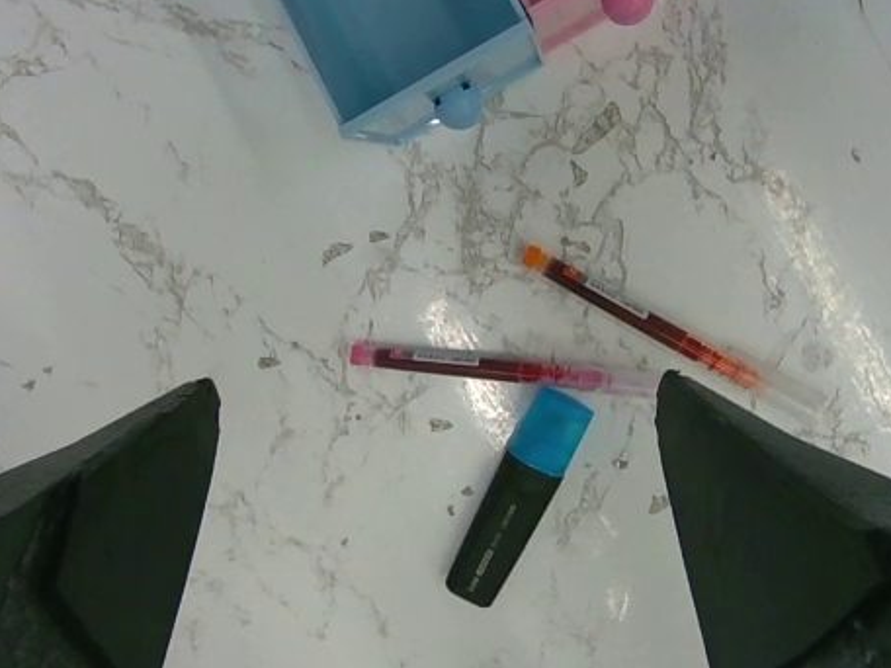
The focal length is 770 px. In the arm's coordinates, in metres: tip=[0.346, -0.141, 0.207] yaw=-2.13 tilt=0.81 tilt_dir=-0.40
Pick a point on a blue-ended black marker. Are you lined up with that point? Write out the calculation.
Blue-ended black marker: at (542, 446)
Spot straight below the gripper: (510, 306)
Error right in the image ≈ 0.015 m
Error up in the image ≈ -0.059 m
Image right, in the arm's axes = (cos(yaw), sin(yaw)) = (cos(-2.13), sin(-2.13)) = (-0.531, -0.848)
Image up, in the arm's axes = (-sin(yaw), cos(yaw)) = (0.848, -0.531)
Move = error right × image right + error up × image up = 0.015 × (-0.531, -0.848) + (-0.059) × (0.848, -0.531) = (-0.058, 0.019) m
Goal = tip + move = (0.346, -0.141) + (-0.058, 0.019) = (0.288, -0.122) m
Length of the move = √((-0.058)² + 0.019²) = 0.061 m
Lined up (within 0.02 m)? 0.061 ≥ 0.02, so no
